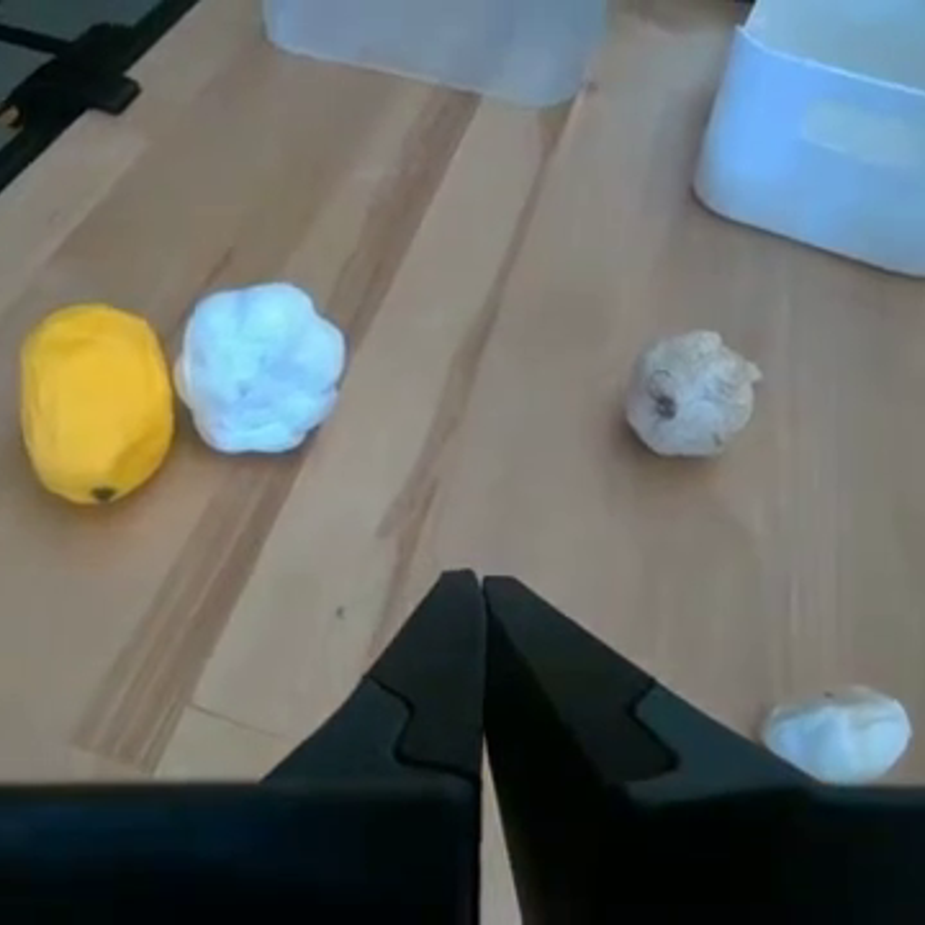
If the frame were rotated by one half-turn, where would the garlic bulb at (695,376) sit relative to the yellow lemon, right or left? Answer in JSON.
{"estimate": "left"}
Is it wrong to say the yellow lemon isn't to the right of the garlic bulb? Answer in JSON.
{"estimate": "no"}
